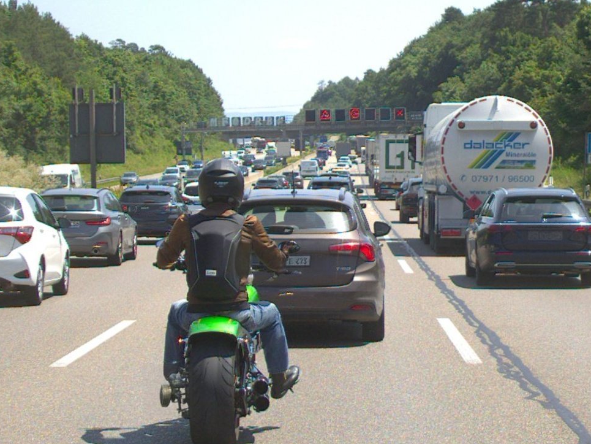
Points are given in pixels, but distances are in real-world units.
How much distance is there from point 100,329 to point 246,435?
427 inches

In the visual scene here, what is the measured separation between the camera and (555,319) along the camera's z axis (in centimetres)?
2378

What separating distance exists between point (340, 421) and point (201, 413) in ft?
7.61

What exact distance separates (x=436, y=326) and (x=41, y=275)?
5.73 m

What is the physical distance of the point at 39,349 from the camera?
64.0ft

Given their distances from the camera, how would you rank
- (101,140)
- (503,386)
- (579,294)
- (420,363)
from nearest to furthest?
(503,386), (420,363), (579,294), (101,140)

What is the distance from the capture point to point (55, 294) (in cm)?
2605

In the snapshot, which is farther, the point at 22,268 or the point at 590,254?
the point at 590,254

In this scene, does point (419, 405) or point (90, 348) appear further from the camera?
point (90, 348)

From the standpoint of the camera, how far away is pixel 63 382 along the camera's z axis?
642 inches

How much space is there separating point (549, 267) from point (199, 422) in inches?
765

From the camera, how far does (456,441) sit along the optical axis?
12526 mm

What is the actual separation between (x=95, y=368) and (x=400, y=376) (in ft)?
8.54

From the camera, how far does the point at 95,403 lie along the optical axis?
581 inches

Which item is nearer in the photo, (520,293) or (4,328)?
(4,328)

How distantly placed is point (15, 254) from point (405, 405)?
1188 cm

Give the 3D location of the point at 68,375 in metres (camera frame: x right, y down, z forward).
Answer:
(-1.81, 1.21, 16.81)

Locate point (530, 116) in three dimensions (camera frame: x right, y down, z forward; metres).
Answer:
(4.90, -2.18, 43.69)

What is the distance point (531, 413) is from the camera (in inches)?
551

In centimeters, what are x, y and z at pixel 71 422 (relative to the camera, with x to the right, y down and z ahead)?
(-143, 127, 1345)

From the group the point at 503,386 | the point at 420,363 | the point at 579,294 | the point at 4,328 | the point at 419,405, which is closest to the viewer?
the point at 419,405

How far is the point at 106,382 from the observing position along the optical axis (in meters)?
16.3

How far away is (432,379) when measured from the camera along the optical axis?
649 inches
